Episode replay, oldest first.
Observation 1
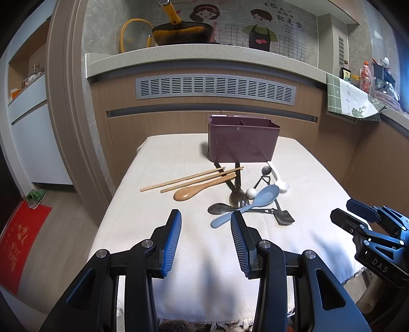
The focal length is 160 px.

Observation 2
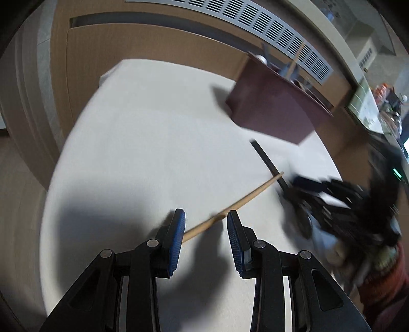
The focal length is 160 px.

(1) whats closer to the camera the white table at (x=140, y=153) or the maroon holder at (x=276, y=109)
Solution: the white table
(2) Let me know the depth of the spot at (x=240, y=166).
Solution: 7.3 inches
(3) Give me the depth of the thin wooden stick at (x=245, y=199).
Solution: 6.3 inches
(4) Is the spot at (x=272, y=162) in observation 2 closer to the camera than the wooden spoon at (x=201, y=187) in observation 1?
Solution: yes
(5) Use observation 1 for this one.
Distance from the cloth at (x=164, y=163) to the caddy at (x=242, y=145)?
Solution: 8.1 inches
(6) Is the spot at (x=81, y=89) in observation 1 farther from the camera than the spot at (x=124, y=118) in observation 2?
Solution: yes
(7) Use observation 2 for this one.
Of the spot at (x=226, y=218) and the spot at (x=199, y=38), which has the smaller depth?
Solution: the spot at (x=226, y=218)
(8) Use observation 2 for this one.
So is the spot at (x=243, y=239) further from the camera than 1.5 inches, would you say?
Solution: yes
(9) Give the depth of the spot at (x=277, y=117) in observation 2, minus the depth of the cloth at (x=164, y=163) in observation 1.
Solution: -7.2 inches
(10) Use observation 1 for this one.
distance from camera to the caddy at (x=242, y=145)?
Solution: 15.0 inches
